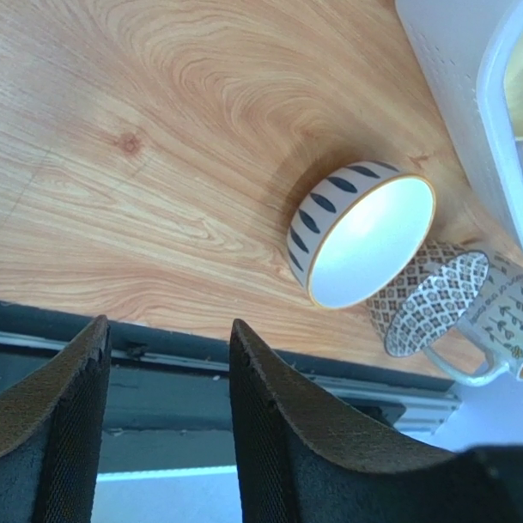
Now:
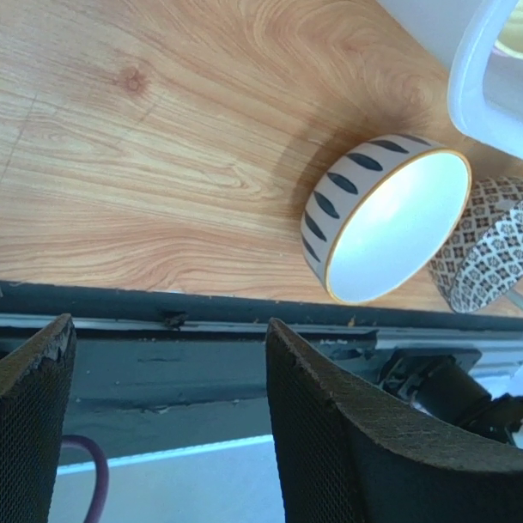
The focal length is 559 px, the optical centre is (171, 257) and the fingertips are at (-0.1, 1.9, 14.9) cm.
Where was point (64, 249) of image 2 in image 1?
[53, 277]
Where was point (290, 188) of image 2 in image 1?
[249, 243]
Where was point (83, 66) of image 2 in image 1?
[92, 128]
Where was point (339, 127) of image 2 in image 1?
[293, 196]
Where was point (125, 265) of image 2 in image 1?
[102, 297]
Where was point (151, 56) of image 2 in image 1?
[147, 125]
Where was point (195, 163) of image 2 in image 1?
[172, 215]
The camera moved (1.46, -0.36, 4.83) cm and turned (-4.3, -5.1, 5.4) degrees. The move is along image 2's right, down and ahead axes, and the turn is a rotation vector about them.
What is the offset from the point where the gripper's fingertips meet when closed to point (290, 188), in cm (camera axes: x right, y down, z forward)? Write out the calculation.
In image 1: (249, 243)
Lens distortion: small
Corrected for the turn = (249, 243) rotated by (4.3, 5.1, -5.4) degrees = (297, 190)
Parallax in x = 297 − 290 = 7 px, too small to triangulate
Depth by eye ≈ 34.8 cm
Right of the camera = (x − centre x) × depth / focal length = (290 − 171) × 34.8 / 559 = 7.4 cm
Down from the camera = (y − centre y) × depth / focal length = (188 − 257) × 34.8 / 559 = -4.3 cm
Offset = (right, down, depth) − fingertips = (7.4, -4.3, 34.8) − (-0.1, 1.9, 14.9) = (7.5, -6.2, 19.9) cm
If I closed now, would that point be between the fingertips? no
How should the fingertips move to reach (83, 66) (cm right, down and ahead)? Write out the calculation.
In image 1: (92, 128)
Lens distortion: small
Corrected for the turn = (92, 128) rotated by (4.3, 5.1, -5.4) degrees = (127, 90)
Parallax in x = 127 − 83 = 44 px
Pixels from centre = 127 − 171 = -44 px
Depth = (focal length × move right − pixels from centre × move ahead) / parallax = (559 × 1.46 − (-44) × 4.83) / 44 = (816.14 − (-212.52)) / 44 = 1028.66 / 44 = 23.4 cm
Right of the camera = (x − centre x) × depth / focal length = (83 − 171) × 23.4 / 559 = -3.7 cm
Down from the camera = (y − centre y) × depth / focal length = (66 − 257) × 23.4 / 559 = -8.0 cm
Offset = (right, down, depth) − fingertips = (-3.7, -8.0, 23.4) − (-0.1, 1.9, 14.9) = (-3.6, -9.9, 8.5) cm
If I closed now, would that point be between the fingertips? no
